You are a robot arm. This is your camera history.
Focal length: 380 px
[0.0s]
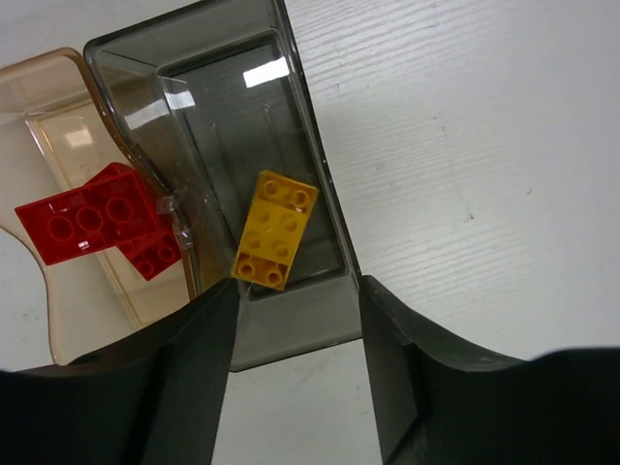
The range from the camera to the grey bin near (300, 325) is 211 millimetres.
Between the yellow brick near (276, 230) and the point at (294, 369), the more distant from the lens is the point at (294, 369).
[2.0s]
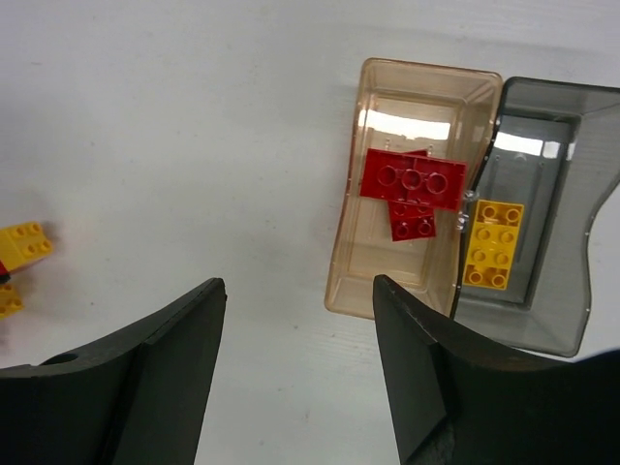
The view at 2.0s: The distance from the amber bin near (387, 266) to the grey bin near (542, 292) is 115 millimetres.
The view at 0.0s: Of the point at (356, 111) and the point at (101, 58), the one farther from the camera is the point at (356, 111).
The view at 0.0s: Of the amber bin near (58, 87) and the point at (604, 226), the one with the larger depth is the point at (604, 226).
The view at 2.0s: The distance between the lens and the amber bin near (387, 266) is 307 millimetres.
